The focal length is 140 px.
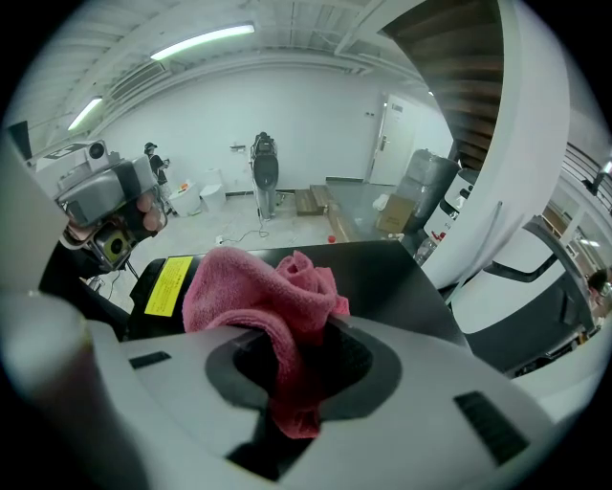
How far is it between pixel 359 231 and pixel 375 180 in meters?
2.215

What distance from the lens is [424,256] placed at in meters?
1.149

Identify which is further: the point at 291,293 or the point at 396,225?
the point at 396,225

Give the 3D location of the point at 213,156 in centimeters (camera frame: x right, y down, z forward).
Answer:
(-185.4, -177.0, 245.3)

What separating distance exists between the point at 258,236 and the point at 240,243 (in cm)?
29.3

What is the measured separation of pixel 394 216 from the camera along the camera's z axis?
1655 mm

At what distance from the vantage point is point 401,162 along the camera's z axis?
9.508 ft

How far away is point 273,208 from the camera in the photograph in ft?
8.455

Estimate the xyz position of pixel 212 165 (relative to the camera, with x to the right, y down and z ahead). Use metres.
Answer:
(-1.924, -1.633, 2.564)

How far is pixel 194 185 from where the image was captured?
2.527 metres

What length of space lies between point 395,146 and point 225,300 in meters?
4.042

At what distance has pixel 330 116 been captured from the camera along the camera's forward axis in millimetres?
2248

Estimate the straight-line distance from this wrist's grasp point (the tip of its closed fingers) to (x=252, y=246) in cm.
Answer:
204.6

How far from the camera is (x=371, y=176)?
3.148 meters

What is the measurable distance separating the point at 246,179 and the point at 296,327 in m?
3.406

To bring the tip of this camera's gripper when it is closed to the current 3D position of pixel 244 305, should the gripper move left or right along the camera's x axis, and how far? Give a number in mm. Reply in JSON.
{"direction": "left", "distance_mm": 34}

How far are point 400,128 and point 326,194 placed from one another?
234.7 centimetres

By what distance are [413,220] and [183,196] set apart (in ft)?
13.067

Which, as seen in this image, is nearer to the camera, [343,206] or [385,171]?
[343,206]

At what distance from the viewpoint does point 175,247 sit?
1.936 metres

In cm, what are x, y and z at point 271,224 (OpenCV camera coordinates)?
(-54.3, -29.4, 239.1)

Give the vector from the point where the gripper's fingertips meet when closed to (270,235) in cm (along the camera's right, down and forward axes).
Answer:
(-50.3, -14.4, 208.0)

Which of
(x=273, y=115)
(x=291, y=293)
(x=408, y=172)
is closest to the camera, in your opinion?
(x=291, y=293)

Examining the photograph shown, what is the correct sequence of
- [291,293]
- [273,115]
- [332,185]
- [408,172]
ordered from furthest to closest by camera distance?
[332,185]
[273,115]
[408,172]
[291,293]

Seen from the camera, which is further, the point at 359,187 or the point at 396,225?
the point at 359,187

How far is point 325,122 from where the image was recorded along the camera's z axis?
2337mm
